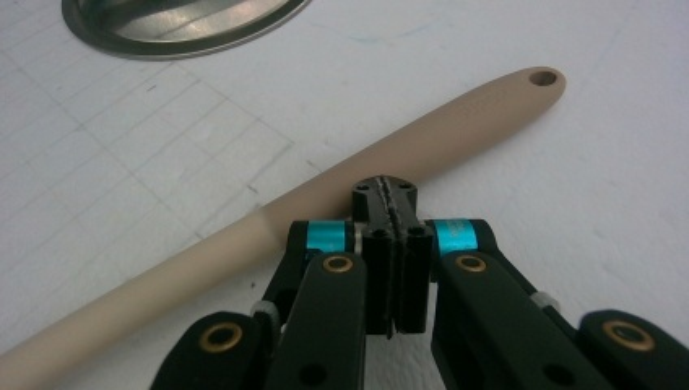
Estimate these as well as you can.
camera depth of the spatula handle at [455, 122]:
4 inches
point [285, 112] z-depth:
6 inches
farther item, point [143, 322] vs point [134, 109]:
point [134, 109]
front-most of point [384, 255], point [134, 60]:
point [384, 255]
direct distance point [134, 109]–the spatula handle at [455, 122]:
5 inches
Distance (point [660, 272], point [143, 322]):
6 inches
